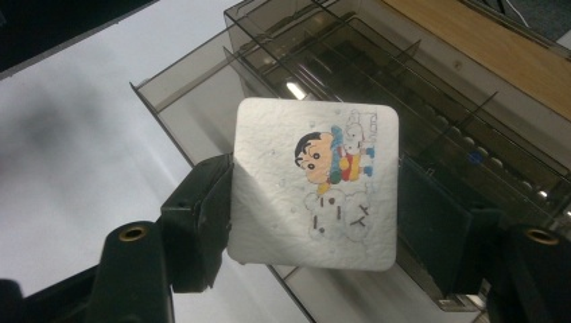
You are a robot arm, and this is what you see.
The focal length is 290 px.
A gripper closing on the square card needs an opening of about 5 cm.
